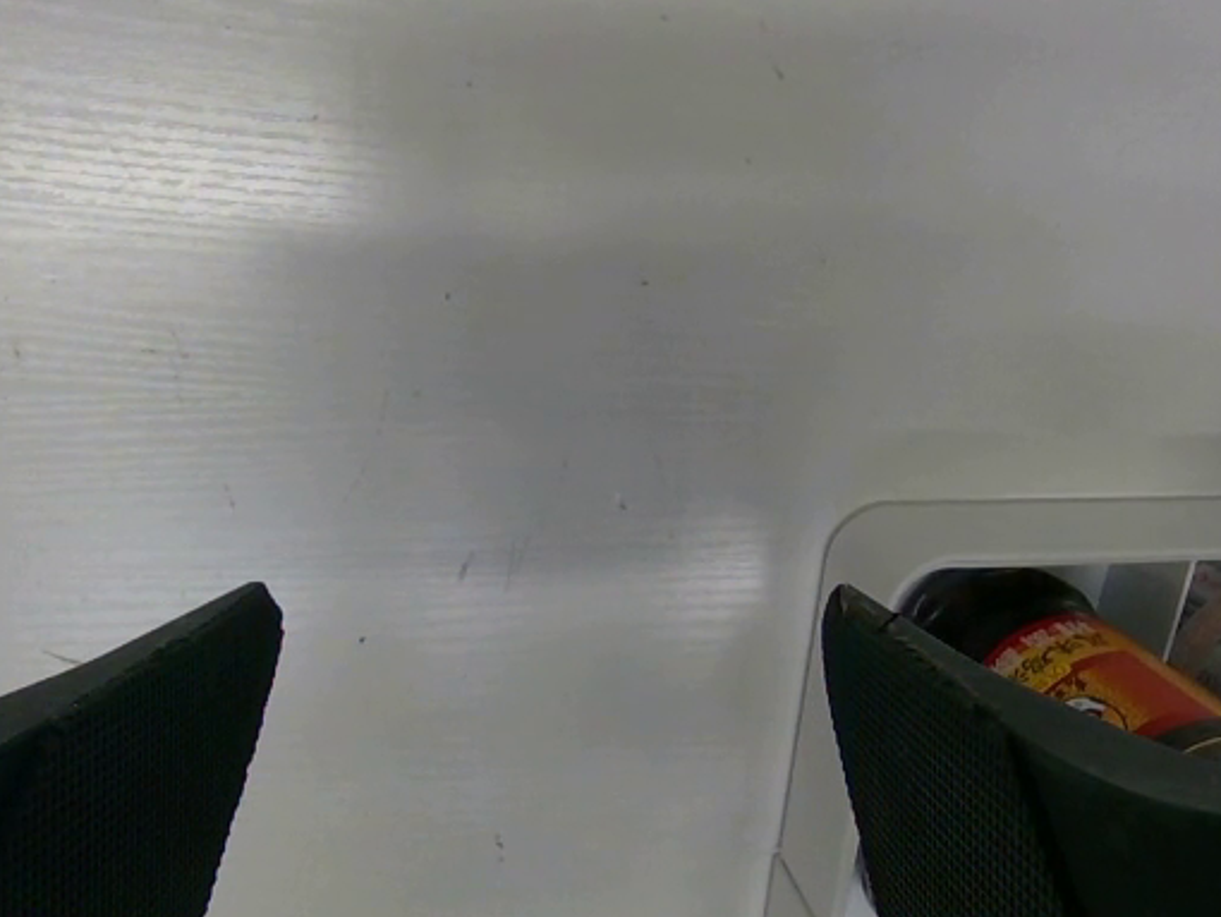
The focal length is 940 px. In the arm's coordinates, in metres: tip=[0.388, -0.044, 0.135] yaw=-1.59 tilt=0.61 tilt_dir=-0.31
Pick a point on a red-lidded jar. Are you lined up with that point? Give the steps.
Red-lidded jar: pixel (1061, 652)
Spot straight below the gripper: (477, 426)
Offset right in the image ≈ 0.153 m
Offset up in the image ≈ -0.057 m
Image right, in the arm's axes = (cos(yaw), sin(yaw)) = (cos(-1.59), sin(-1.59)) = (-0.019, -1.000)
Image up, in the arm's axes = (-sin(yaw), cos(yaw)) = (1.000, -0.019)
Move = offset right * image right + offset up * image up = 0.153 * (-0.019, -1.000) + (-0.057) * (1.000, -0.019) = (-0.060, -0.152) m
Goal = tip + move = (0.388, -0.044) + (-0.060, -0.152) = (0.328, -0.196) m
Length of the move = sqrt((-0.060)^2 + (-0.152)^2) = 0.163 m
Lined up (within 0.02 m)? 0.163 >= 0.02, so no
